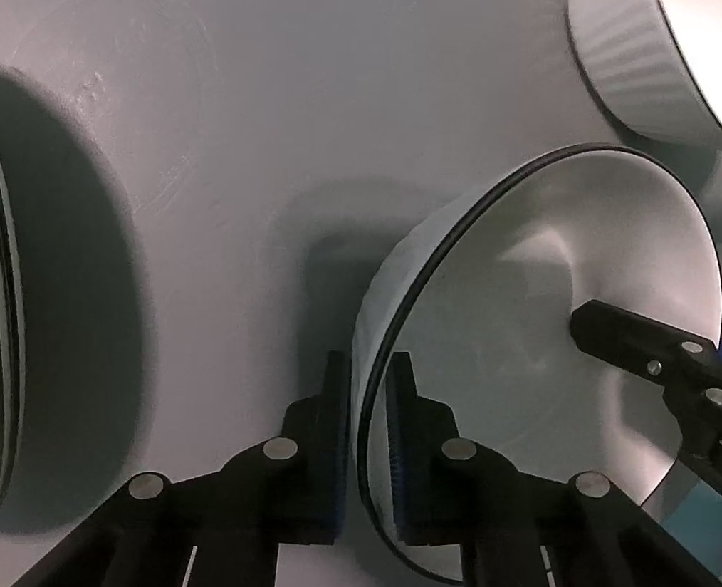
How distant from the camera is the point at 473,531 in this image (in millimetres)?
60

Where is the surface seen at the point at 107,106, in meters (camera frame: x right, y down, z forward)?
(-0.073, -0.052, 0.102)

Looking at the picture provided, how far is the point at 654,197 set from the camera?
0.109 m

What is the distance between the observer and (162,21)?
102 millimetres

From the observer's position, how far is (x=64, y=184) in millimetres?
102

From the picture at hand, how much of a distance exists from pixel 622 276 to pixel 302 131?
114 mm

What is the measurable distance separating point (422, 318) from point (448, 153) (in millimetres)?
52

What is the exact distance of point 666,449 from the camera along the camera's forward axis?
115 mm

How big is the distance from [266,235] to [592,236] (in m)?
0.102

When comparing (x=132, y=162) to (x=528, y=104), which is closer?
(x=132, y=162)

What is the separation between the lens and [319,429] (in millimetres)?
87

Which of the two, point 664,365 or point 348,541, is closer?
point 664,365

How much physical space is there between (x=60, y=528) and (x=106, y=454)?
0.043 m

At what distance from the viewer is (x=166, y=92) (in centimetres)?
10.7

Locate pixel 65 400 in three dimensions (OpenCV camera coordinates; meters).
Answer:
(-0.090, 0.035, 0.109)

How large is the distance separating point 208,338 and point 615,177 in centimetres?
12.6

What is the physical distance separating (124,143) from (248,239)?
46 millimetres

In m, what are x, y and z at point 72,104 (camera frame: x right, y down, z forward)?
(-0.085, -0.053, 0.099)

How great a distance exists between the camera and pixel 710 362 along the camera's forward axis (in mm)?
94

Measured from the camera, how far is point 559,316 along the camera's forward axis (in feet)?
0.454

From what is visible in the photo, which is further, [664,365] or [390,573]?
[390,573]
